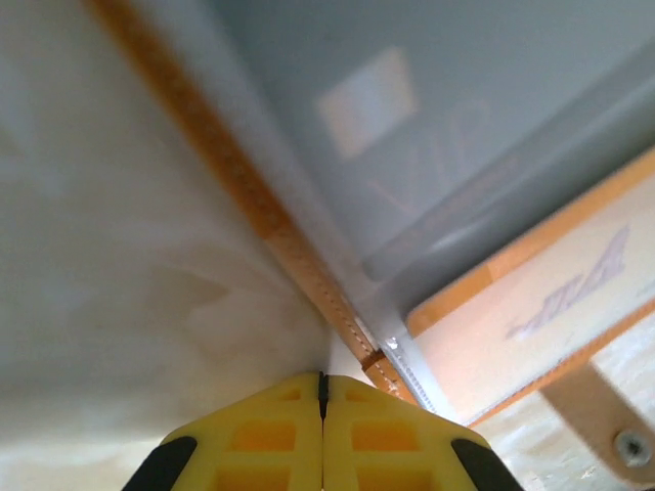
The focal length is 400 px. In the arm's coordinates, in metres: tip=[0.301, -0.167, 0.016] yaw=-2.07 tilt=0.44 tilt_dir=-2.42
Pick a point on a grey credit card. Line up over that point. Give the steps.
Grey credit card: pixel (409, 123)
Spot straight below the gripper: (322, 392)
Offset right in the image ≈ 0.014 m
Offset up in the image ≈ 0.061 m
Image right, in the arm's axes = (cos(yaw), sin(yaw)) = (cos(-2.07), sin(-2.07)) = (-0.479, -0.878)
Image up, in the arm's axes = (-sin(yaw), cos(yaw)) = (0.878, -0.479)
Move = offset right · image right + offset up · image up = 0.014 · (-0.479, -0.878) + 0.061 · (0.878, -0.479) = (0.047, -0.042) m
Target = tip + move = (0.301, -0.167) + (0.047, -0.042) = (0.348, -0.209) m
Distance to move = √(0.047² + (-0.042)²) = 0.063 m
Already lined up (within 0.02 m)? 0.063 ≥ 0.02, so no
